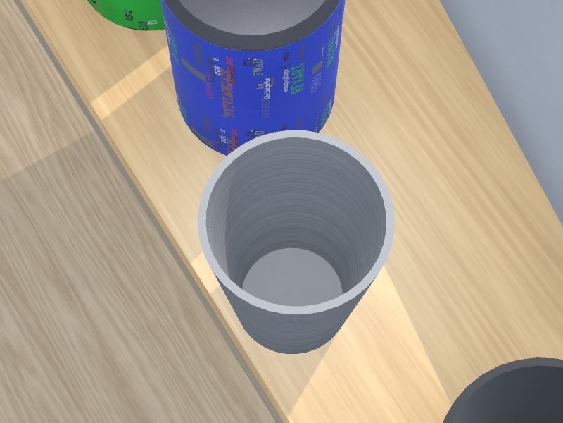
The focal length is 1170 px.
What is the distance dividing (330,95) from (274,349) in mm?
115

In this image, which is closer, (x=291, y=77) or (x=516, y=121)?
(x=291, y=77)

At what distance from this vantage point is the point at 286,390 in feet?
1.64

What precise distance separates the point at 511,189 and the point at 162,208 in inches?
6.25

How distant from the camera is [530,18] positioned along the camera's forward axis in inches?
18.81

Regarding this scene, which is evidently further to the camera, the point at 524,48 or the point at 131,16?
the point at 131,16

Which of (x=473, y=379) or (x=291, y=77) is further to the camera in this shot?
(x=473, y=379)

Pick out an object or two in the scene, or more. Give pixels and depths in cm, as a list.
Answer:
- cup [295,235]: 50.9 cm

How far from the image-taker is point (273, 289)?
0.51 m

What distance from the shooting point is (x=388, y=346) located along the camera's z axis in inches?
19.99

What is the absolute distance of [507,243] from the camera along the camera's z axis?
52.5 cm

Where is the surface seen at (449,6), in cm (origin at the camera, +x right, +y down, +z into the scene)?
(8.0, -9.8, 56.2)

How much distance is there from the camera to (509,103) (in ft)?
1.75

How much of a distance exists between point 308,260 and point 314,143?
91 mm

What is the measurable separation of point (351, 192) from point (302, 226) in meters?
0.05

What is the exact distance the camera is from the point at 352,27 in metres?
0.56

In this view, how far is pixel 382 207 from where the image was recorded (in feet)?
1.41

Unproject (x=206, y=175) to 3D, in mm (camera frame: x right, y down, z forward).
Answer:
(-34, -16, 536)
